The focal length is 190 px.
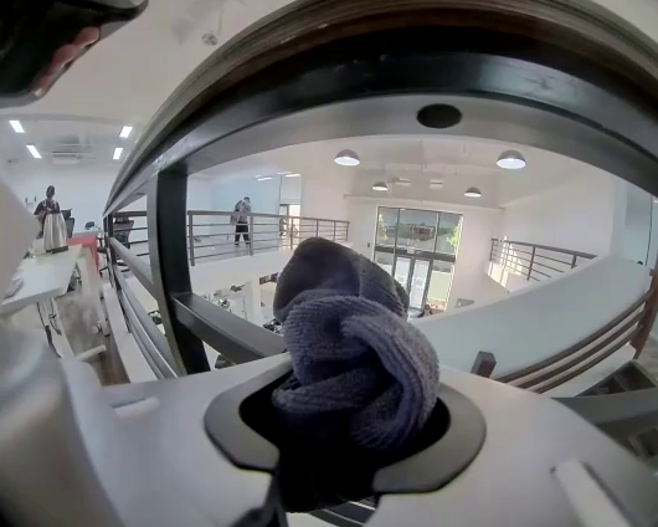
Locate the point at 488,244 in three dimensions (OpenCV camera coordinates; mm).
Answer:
(4508, -570, 4193)

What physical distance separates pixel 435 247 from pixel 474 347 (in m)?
4.946

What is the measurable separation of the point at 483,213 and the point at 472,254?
123.8 cm

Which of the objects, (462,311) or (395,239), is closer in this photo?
(462,311)

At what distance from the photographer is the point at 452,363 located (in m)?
1.069

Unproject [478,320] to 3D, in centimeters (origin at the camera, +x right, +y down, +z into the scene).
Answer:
(96.6, 37.1, 96.1)

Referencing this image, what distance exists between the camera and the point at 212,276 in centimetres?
230.0

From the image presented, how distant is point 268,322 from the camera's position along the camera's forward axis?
3.589 meters

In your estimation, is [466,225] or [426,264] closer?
[466,225]

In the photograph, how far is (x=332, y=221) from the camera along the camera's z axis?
528.5cm

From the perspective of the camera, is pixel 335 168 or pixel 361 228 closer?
pixel 335 168

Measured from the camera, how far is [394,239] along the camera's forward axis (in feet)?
19.076

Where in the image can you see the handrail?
(450, 67)

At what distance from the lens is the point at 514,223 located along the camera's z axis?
2.999 meters

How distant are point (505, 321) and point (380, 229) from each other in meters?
5.323

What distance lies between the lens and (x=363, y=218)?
6012 mm

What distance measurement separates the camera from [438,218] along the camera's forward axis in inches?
196.90

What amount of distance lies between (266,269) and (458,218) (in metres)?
5.347
